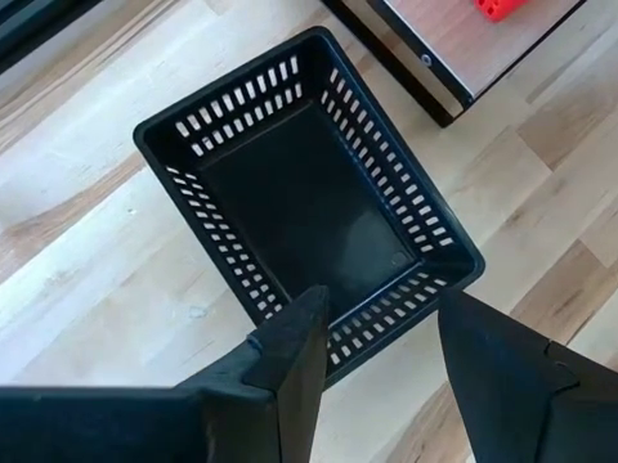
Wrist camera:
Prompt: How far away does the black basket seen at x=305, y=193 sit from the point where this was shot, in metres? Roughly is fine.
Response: 0.26

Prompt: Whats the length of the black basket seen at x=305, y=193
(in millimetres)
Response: 156

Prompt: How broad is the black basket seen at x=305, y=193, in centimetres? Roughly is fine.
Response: 11

